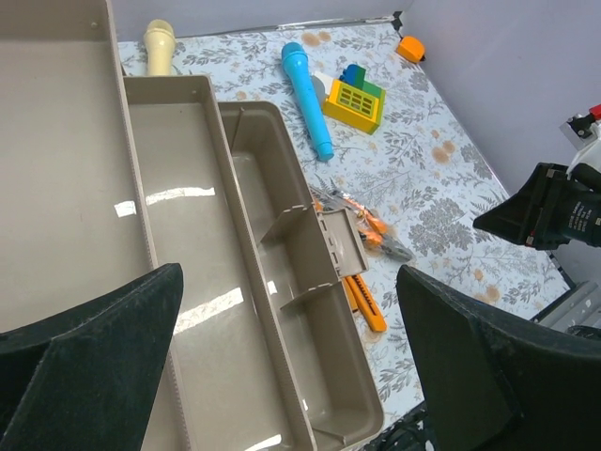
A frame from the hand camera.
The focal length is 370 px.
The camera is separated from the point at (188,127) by 398 millimetres.
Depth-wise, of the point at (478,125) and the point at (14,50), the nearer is the point at (14,50).
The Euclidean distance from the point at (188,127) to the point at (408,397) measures 459 millimetres.
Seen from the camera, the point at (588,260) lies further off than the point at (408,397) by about 213 millimetres.
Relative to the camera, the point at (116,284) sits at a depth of 247 millimetres.
